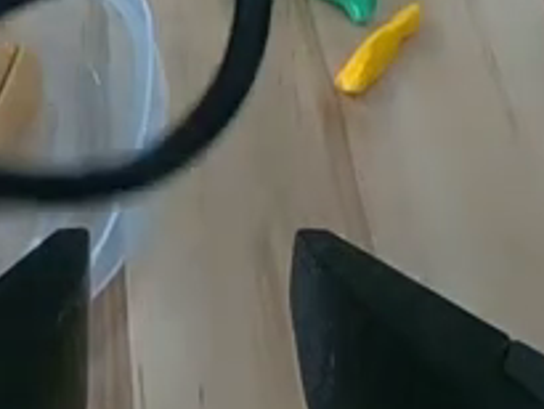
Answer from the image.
I'd like to know which is nearer the camera: the point at <463, 30> or the point at <248, 274>. Answer: The point at <248, 274>.
What's the depth of the point at <364, 187> in this frame? I need it in m. A rough figure will do. Answer: 0.37 m.
Determine the distance from the point at <364, 187> to the point at <248, 274>. I need it in m. A rough figure will do. Answer: 0.07 m.
Would you say the point at <290, 391> or the point at <256, 144> is farther from the camera? Answer: The point at <256, 144>.
How far apart, point to point, are the point at <136, 359> and the point at <256, 144>? I need it in m. A rough figure will do. Answer: 0.11 m.
The point at <463, 30> to the point at <290, 391>, how far? I need it in m. A rough figure will do. Answer: 0.21 m.
